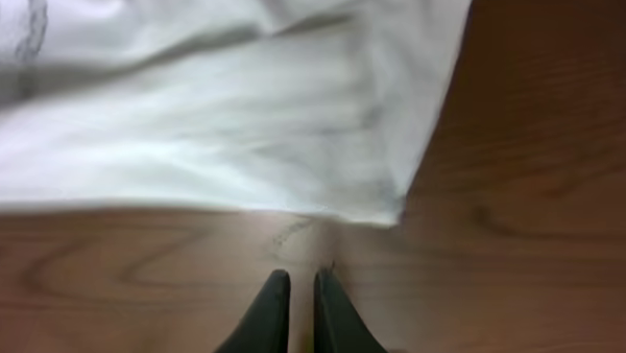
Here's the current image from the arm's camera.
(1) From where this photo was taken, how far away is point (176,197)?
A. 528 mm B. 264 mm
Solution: B
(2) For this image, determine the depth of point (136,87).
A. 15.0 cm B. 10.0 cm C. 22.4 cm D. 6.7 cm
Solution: C
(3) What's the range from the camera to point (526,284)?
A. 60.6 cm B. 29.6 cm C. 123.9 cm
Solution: B
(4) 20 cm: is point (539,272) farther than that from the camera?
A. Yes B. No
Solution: A
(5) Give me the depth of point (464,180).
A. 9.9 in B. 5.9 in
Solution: A
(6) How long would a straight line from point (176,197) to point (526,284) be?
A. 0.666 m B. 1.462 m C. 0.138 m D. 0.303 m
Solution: D
